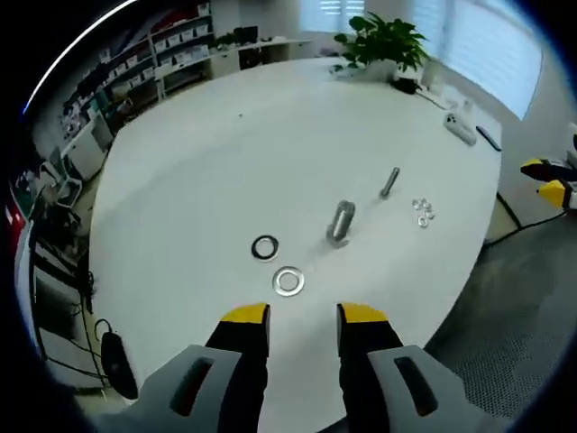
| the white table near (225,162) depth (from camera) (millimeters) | 328 |
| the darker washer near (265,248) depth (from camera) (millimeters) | 240 |
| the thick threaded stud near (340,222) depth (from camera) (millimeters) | 199 |
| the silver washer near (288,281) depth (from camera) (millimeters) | 217 |
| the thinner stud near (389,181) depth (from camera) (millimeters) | 247 |
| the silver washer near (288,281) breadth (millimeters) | 38 |
